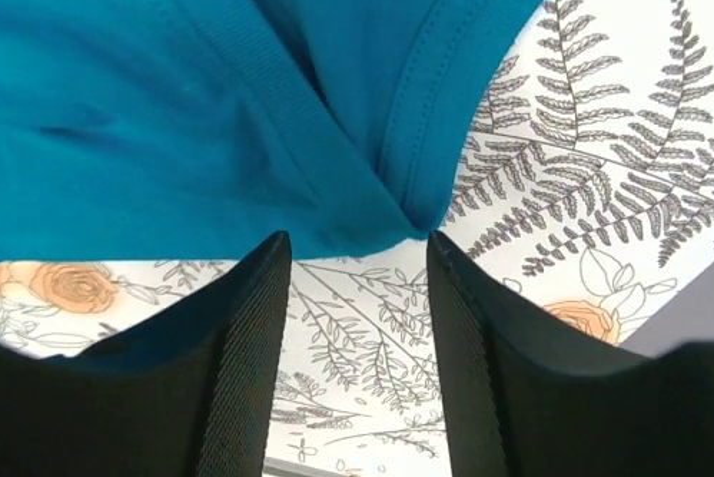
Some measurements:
The left/right gap between the gripper fingers and the teal shirt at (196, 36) measures 38 millimetres to the left.
Along where the gripper points, the separation between its tips and the teal shirt is 29 millimetres.
